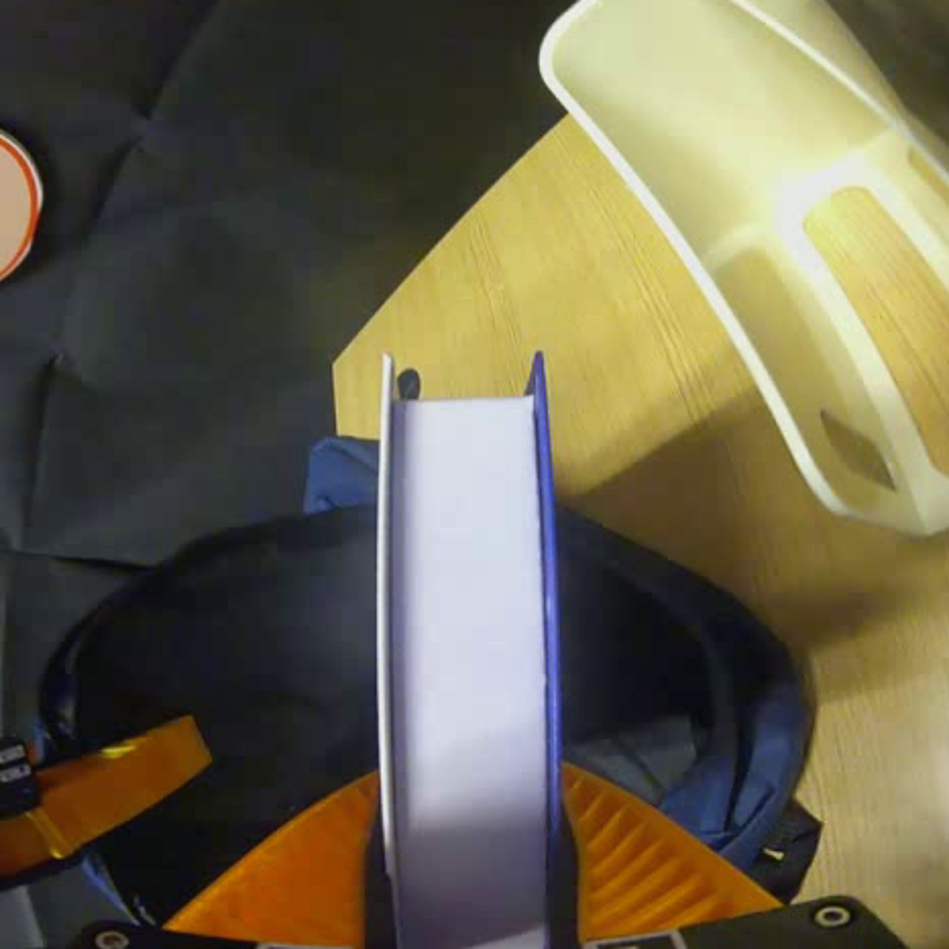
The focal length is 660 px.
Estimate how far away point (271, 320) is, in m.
0.674
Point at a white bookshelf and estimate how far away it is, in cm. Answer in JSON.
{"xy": [766, 133], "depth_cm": 25.6}
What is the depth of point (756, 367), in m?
0.180
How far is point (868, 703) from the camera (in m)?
0.252
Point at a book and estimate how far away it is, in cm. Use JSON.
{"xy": [467, 701], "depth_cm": 11.4}
